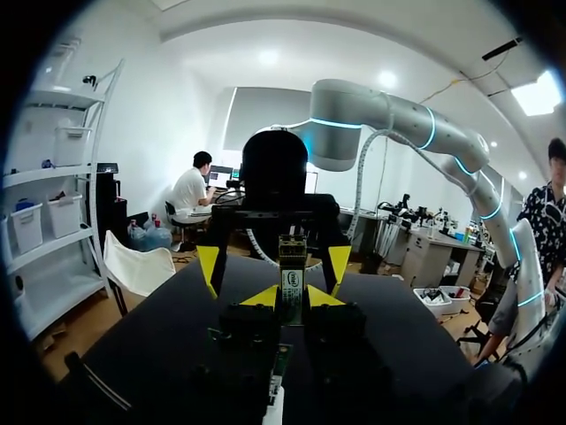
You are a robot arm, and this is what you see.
Seen from the camera, the optical module at 292,263 lies at a depth of 0.10 metres.
From where the picture was taken, the spot at pixel 410,334 is about 0.28 metres away.
The spot at pixel 441,289 sits 1.43 metres from the camera.
Looking at the spot at pixel 280,118 and the spot at pixel 202,216, the one further back is the spot at pixel 280,118.
The spot at pixel 202,259 has a depth from the camera of 0.13 metres.
Seen from the camera, the spot at pixel 197,77 lies at a depth of 2.05 metres.
The Euclidean distance from the optical module at 292,263 to the spot at pixel 280,118 measures 3.06 metres.
The direct distance between the spot at pixel 202,216 and the spot at pixel 441,289 works out to 2.85 metres.
